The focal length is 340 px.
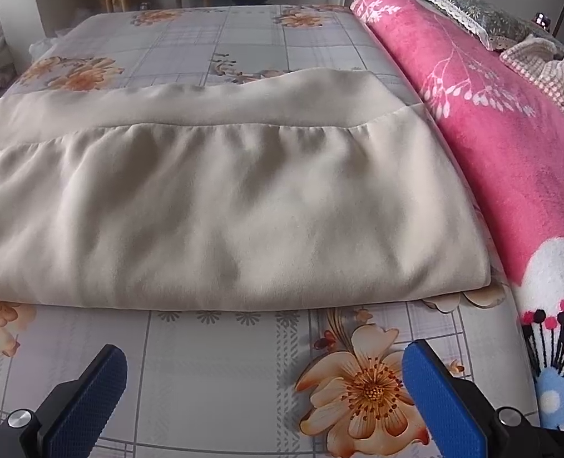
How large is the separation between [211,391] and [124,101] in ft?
0.839

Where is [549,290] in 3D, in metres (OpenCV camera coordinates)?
(0.207, 0.042, 0.201)

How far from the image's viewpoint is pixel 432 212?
22.0cm

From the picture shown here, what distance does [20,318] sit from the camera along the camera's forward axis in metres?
0.183

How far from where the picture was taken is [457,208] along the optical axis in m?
0.220

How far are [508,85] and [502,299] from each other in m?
0.395

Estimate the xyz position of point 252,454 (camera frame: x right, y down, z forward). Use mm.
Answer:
(-15, 121, 155)

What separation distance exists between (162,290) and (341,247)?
10.9cm

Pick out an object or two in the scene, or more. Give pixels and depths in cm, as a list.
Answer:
- pink flowered blanket [544,174]: 27.0 cm
- bed [221,436]: 15.9 cm
- large beige garment [200,213]: 22.1 cm

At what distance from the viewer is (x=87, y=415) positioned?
6.8 cm

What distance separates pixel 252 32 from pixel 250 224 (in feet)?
1.358

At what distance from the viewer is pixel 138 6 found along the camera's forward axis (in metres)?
1.494

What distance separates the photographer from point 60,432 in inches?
2.17

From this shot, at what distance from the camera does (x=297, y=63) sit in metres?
0.417

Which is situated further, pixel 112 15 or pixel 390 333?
pixel 112 15

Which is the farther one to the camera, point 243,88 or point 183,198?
point 243,88

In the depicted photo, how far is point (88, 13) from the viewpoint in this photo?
1.433 m

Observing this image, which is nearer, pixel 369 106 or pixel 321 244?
pixel 321 244
